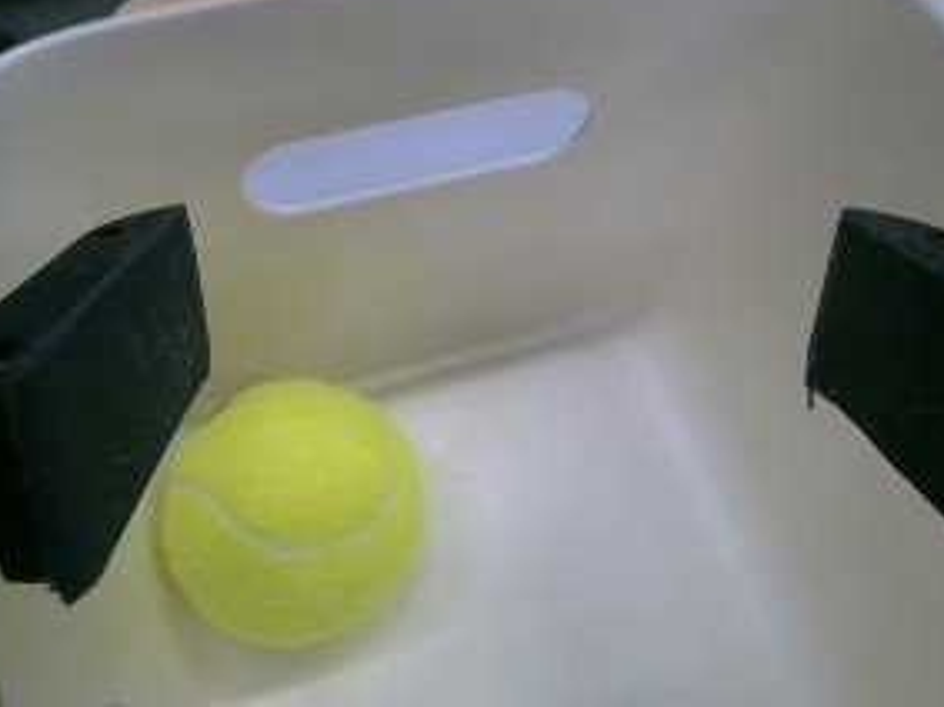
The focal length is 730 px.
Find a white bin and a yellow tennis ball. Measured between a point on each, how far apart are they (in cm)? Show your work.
White bin: pixel (788, 108), depth: about 16.5 cm
Yellow tennis ball: pixel (291, 511), depth: about 17.9 cm
Gap across the image: about 15.1 cm
Depth gap = 17.9 - 16.5 = 1.4 cm
Distance = sqrt(gap across the image^2 + depth gap^2) = sqrt(15.1^2 + 1.4^2) = 15.2 cm
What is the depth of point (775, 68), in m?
0.160
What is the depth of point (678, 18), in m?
0.155
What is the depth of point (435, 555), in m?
0.221
